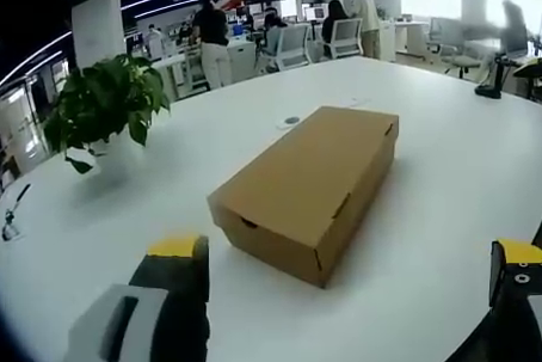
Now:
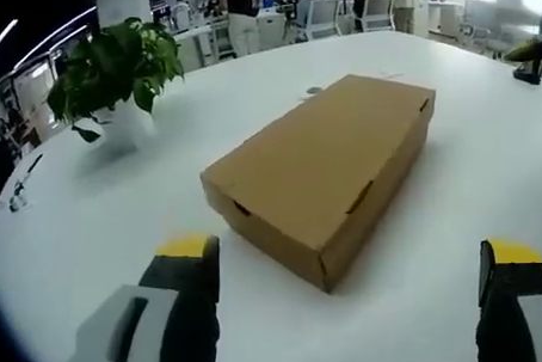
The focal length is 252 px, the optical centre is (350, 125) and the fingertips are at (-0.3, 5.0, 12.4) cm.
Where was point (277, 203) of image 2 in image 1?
[276, 216]
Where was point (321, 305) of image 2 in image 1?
[316, 299]
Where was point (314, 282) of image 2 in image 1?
[309, 280]
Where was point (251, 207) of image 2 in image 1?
[255, 220]
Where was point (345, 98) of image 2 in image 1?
[322, 128]
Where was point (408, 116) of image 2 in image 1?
[376, 139]
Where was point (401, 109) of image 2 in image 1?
[370, 134]
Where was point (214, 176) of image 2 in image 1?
[220, 199]
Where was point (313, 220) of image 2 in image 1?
[306, 224]
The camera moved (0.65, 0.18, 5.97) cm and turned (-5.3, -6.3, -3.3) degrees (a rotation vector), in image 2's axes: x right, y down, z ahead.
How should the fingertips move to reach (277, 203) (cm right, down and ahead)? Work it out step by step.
In image 1: (276, 216)
Lens distortion: too large to triangulate
Depth ≈ 19.0 cm
Right of the camera ≈ -5.9 cm
Down from the camera ≈ 6.3 cm
From the fingertips = (right, down, depth) − fingertips = (-5.9, 6.3, 19.0) − (-0.3, 5.0, 12.4) = (-5.6, 1.3, 6.6) cm
Would closing now pinch that exact spot? no
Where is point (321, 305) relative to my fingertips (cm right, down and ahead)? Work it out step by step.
In image 1: (316, 299)
Lens distortion: large, but it has little effect on this depth
Without the rotation = (316, 299) rotated by (5.3, 6.3, 3.3) degrees = (336, 264)
Shift in y = 264 − 305 = -41 px
Pixels from centre = 264 − 125 = 139 px
Depth = (focal length × move down − pixels from centre × move ahead) / shift = (252 × 0.18 − 139 × 5.97) / (-41) = (45.36 − 829.83) / (-41) = -784.47 / (-41) = 19.1 cm
Right of the camera ≈ -2.7 cm
Down from the camera ≈ 16.7 cm
From the fingertips = (right, down, depth) − fingertips = (-2.7, 16.7, 19.1) − (-0.3, 5.0, 12.4) = (-2.4, 11.7, 6.7) cm
Would closing now pinch that exact spot? no
